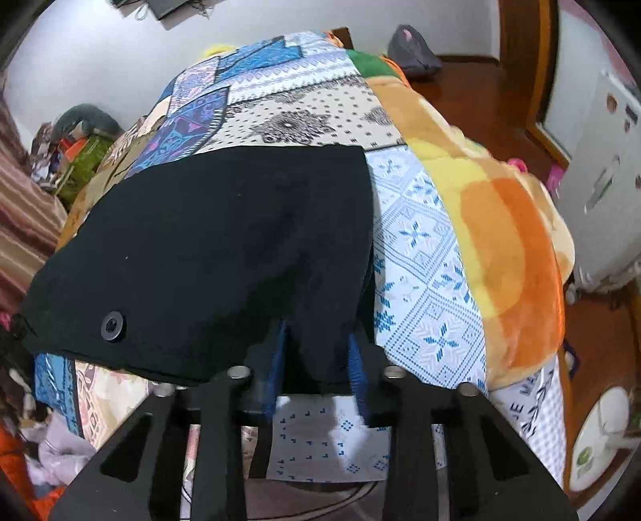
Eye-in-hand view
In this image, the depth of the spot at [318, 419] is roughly 0.104 m.
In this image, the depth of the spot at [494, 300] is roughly 0.128 m.
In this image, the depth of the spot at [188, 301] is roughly 0.125 m.
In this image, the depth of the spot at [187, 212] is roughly 0.152 m.
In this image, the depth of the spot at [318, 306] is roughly 0.123 m.
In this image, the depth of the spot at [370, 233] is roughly 0.142 m.
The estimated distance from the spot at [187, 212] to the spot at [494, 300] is 0.215 m.
